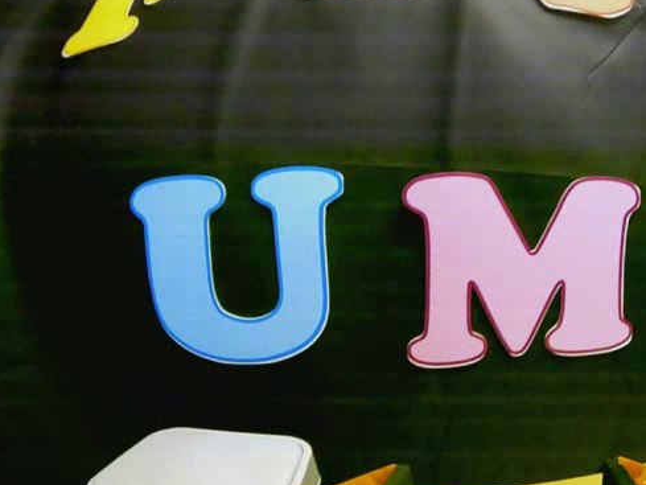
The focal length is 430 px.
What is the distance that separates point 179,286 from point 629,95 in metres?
0.771

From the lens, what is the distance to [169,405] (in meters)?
0.643

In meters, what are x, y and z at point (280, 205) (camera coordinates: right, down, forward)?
(-0.061, -0.057, 0.588)

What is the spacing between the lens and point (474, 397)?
0.578 metres

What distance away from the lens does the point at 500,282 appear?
0.541 metres

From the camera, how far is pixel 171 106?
1.976 ft

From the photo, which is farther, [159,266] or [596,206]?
[159,266]

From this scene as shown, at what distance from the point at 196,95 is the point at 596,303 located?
0.708 metres

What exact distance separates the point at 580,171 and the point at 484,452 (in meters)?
0.547

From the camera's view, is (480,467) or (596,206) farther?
(480,467)

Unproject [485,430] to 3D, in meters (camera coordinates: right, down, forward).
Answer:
(0.238, 0.347, 0.583)

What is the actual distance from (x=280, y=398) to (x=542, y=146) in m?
0.582

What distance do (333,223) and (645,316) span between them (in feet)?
1.694

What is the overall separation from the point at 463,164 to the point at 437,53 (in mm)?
200

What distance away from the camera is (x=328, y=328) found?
59.9 centimetres

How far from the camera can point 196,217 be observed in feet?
1.965

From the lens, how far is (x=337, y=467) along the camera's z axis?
63.4cm

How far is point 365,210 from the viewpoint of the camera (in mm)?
577

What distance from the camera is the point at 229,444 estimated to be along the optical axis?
418 millimetres

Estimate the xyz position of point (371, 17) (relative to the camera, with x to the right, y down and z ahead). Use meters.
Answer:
(0.037, -0.385, 0.567)
